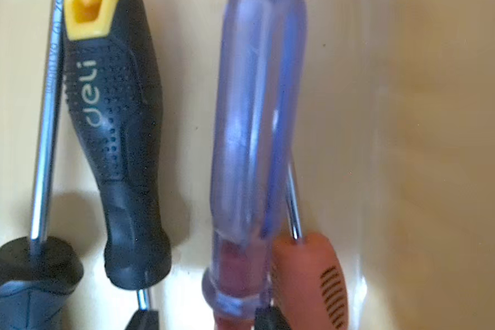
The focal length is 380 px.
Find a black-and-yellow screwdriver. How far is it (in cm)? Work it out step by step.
Location: (110, 58)
Edges: (80, 142), (160, 136)
Size in the image = √((160 − 80)² + (142 − 136)²) = 80 px
True size ≈ 2.1 cm
Distance from the camera = focal length × true size ÷ size in the image = 380 × 2.1 ÷ 80 = 10.0 cm
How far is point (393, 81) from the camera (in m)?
0.115
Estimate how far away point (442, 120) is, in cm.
10.0
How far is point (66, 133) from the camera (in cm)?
12.6
